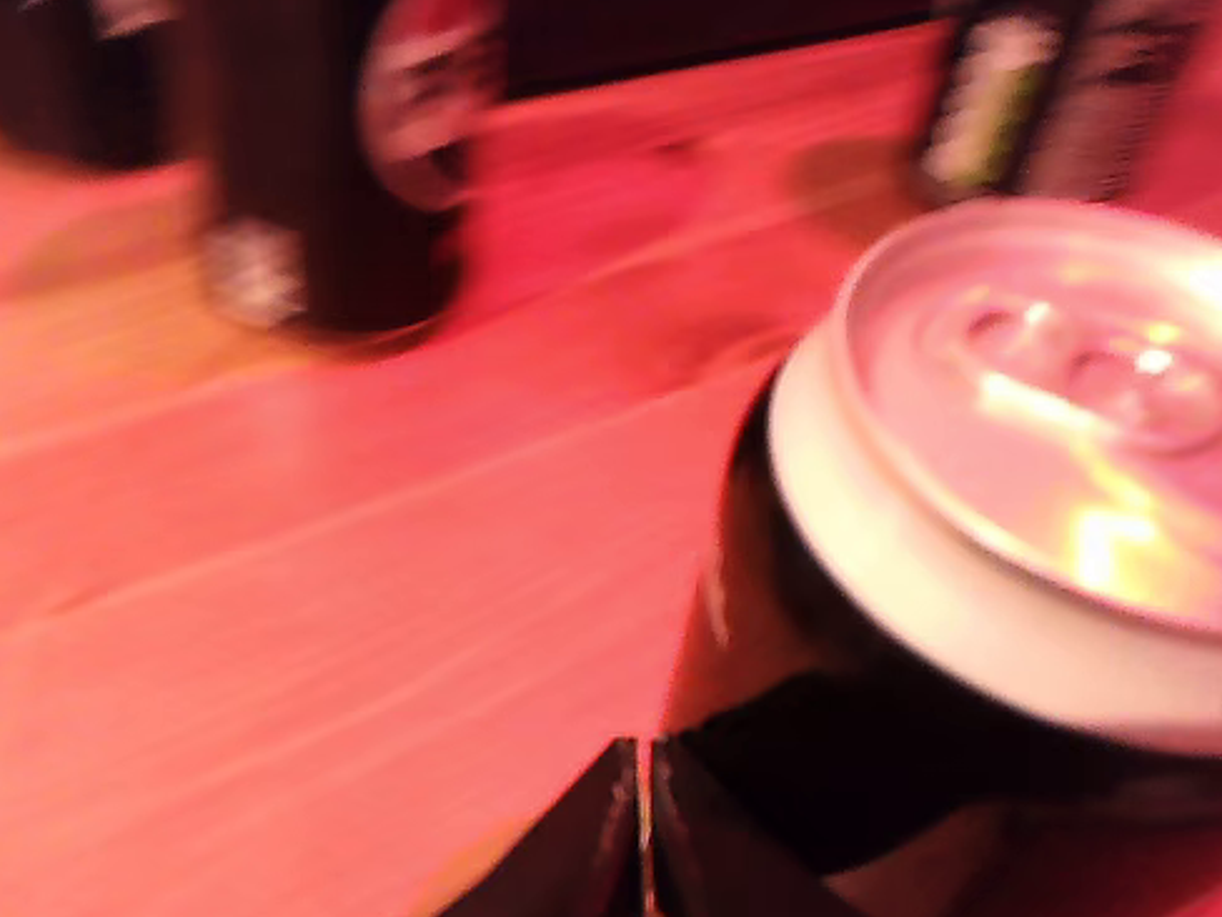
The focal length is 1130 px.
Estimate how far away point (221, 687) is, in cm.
20.1
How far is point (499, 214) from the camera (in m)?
0.31
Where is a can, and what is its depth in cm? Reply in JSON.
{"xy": [341, 36], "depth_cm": 20.4}
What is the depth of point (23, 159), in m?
0.30
